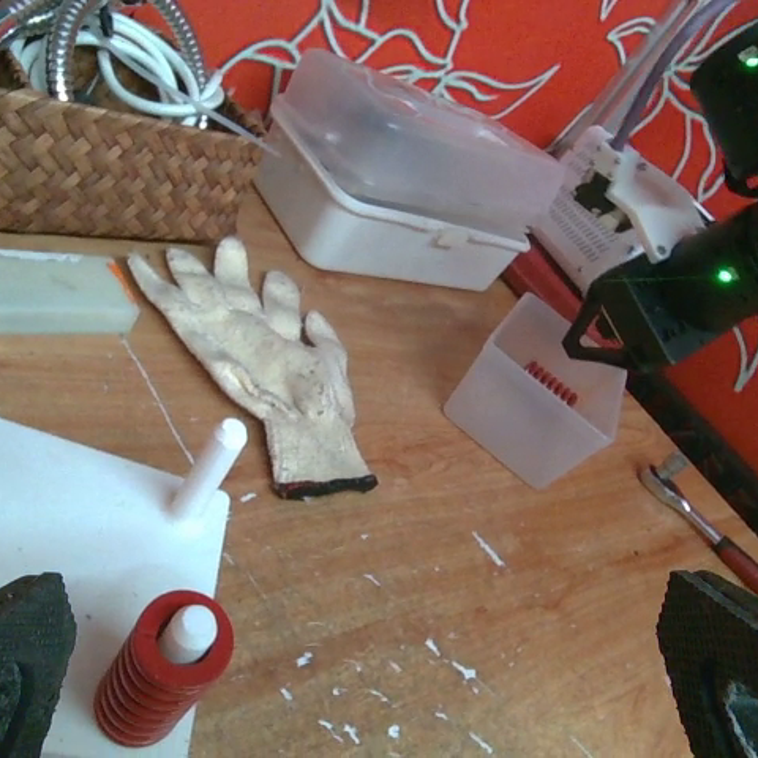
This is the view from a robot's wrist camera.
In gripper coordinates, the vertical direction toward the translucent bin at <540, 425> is down.
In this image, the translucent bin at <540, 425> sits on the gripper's right.
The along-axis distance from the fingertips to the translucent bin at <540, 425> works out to 0.304m.
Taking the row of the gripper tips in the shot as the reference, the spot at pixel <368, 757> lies below it.
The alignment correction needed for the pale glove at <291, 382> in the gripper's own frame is 0.045m to the left and 0.089m down.
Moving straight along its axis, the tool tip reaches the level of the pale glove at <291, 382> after 0.268m.
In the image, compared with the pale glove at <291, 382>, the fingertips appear lower.
